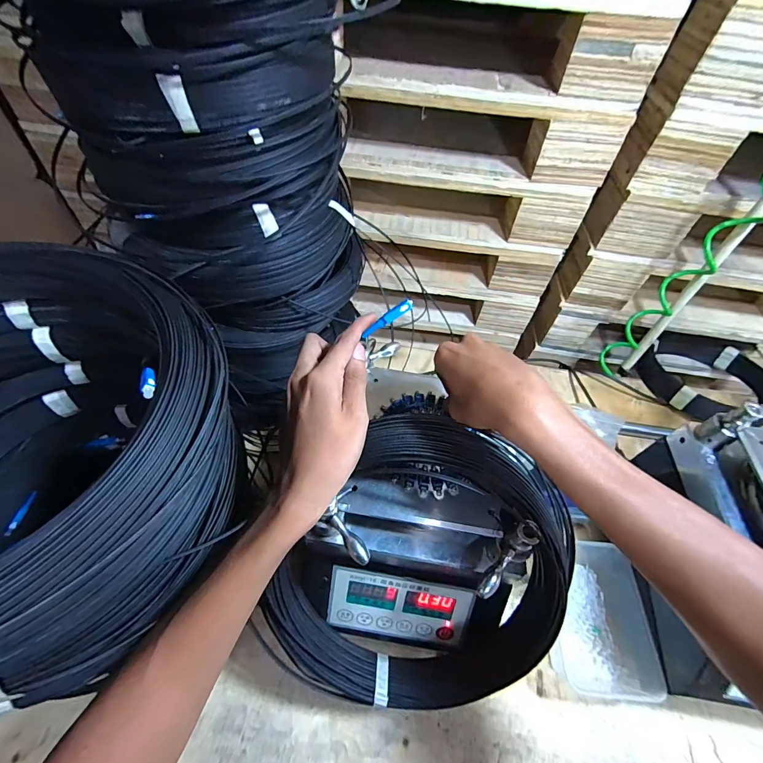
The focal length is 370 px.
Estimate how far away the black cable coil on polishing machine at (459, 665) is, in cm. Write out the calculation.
Endpoints: (506, 441), (346, 698)
Actual size ≈ 29.4 cm
Size in the image = √((506 - 346)² + (698 - 441)²) = 303 px
Distance from the camera = focal length × actual size / size in the image = 370 × 29.4 / 303 = 35.9 cm
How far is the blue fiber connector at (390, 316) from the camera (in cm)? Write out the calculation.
Endpoints: (361, 338), (412, 301)
Actual size ≈ 5.4 cm
Size in the image = √((412 - 361)² + (338 - 301)²) = 63 px
Distance from the camera = focal length × actual size / size in the image = 370 × 5.4 / 63 = 31.7 cm
